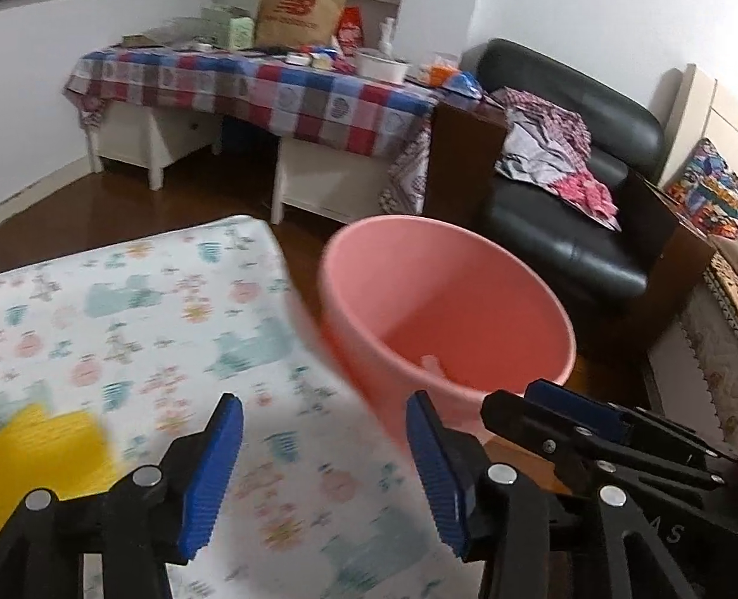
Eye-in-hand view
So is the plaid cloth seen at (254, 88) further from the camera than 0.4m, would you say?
Yes.
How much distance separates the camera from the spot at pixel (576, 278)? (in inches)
36.9in.
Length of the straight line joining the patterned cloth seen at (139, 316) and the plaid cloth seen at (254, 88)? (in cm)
92.2cm.
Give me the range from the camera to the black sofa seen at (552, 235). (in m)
0.924m.
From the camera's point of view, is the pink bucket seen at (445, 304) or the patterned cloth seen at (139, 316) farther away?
The pink bucket.
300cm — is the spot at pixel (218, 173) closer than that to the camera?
Yes.
